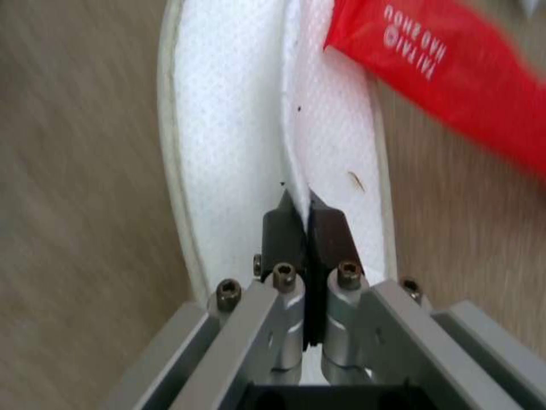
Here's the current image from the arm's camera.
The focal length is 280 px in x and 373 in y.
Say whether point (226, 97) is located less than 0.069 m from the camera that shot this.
No

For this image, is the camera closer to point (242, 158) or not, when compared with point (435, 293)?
Yes

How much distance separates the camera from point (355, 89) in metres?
0.168

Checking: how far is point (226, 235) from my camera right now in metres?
0.150

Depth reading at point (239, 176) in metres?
0.152

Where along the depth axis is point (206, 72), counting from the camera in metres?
0.151

